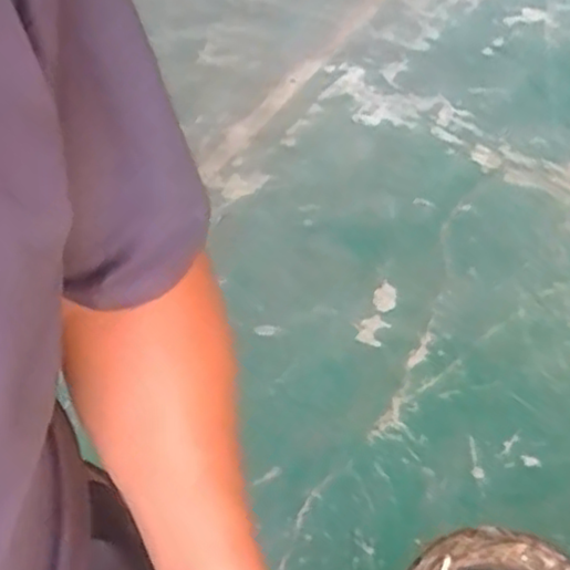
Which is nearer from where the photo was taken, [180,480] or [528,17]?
[180,480]

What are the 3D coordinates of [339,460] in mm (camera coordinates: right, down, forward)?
(109, 355, 1534)

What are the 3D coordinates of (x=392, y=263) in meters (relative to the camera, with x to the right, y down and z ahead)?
(0.244, -0.045, 1.776)

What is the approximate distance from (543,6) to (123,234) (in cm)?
208.8

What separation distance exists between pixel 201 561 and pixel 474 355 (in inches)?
50.95

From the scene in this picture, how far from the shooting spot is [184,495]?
0.444m

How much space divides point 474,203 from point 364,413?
621mm

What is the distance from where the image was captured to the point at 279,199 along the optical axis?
74.07 inches

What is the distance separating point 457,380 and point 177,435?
1.235m

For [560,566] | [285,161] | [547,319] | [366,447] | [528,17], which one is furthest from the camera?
[528,17]

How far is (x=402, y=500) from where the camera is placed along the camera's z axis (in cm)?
147.1

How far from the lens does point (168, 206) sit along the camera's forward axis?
384 mm

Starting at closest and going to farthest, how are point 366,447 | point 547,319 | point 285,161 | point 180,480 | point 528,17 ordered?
point 180,480 < point 366,447 < point 547,319 < point 285,161 < point 528,17

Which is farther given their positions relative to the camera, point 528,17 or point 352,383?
point 528,17

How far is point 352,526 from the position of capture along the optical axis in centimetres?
144.5

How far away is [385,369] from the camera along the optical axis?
1.620m

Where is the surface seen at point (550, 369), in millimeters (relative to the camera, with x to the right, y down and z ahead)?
(564, 180, 1633)

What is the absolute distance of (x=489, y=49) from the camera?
2.119 m

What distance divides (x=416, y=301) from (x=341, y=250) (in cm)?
20.6

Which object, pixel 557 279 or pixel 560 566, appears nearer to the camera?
pixel 560 566

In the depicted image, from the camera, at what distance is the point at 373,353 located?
1642mm

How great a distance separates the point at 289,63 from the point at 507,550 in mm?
1824

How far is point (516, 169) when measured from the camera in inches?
76.12
